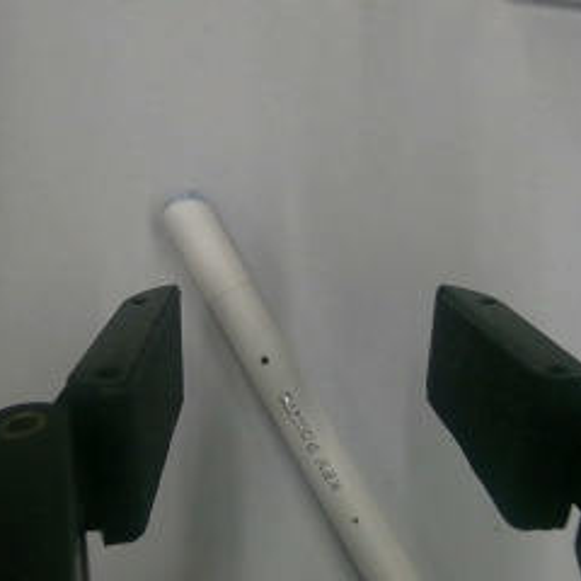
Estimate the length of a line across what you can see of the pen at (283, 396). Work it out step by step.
Real span ≈ 1.1 cm
Endpoints: (266, 406), (304, 385)
Span in the image = √((304 − 266)² + (406 − 385)²) = 43 px
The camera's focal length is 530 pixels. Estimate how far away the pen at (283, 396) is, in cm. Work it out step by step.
Depth = focal length × real span ÷ span in the image = 530 × 1.1 ÷ 43 = 13.6 cm
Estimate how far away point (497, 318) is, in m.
0.087
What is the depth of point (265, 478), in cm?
14.4
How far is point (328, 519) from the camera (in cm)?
14.6
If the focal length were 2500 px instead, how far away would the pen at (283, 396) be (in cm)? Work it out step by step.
Depth = focal length × real span ÷ span in the image = 2500 × 1.1 ÷ 43 = 64.0 cm
